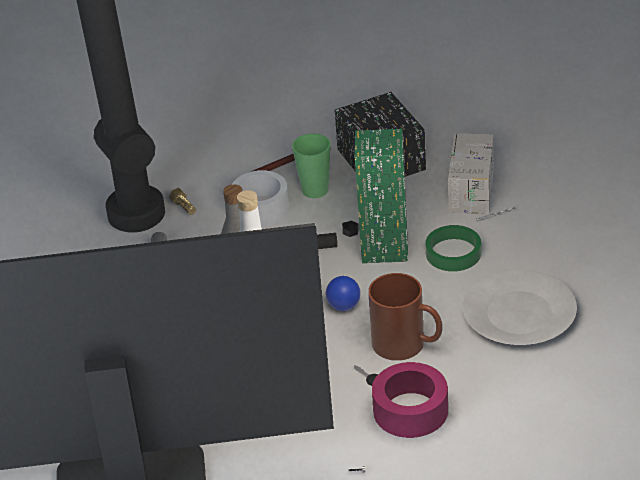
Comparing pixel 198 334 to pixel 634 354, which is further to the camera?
pixel 634 354

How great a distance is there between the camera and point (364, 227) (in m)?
2.963

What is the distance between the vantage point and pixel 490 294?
2.918m

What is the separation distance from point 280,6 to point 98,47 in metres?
0.826

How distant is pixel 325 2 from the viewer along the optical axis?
3.657 metres

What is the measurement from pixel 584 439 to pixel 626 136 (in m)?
0.764

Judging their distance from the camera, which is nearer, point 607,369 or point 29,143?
point 607,369

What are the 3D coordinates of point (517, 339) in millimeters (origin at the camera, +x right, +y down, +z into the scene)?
(310, 156, 2825)

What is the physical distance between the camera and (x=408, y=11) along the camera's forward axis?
361.0cm

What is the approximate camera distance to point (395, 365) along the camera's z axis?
2746 mm

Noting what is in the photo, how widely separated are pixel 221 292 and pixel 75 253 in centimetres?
20.4

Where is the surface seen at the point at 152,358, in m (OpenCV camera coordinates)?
(-0.230, 0.163, 2.472)

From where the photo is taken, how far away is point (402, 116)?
3.177 metres

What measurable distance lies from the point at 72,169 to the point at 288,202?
424 mm

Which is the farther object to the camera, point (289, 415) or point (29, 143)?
point (29, 143)

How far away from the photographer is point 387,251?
2994 mm

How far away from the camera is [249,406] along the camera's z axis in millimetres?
2548
